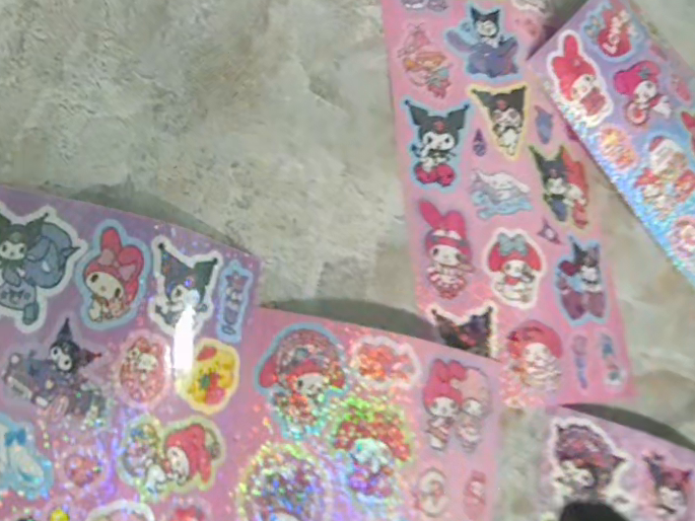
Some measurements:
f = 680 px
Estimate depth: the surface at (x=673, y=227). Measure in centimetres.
30.7 centimetres from the camera.
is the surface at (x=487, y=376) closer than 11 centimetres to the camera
no
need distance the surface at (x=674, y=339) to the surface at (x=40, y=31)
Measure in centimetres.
That's roughly 26.0 centimetres.
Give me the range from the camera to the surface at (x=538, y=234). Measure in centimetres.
27.4 centimetres, roughly.
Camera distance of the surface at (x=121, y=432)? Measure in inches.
I'd estimate 7.5 inches.
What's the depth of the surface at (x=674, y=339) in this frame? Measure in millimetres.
Approximately 299 millimetres.
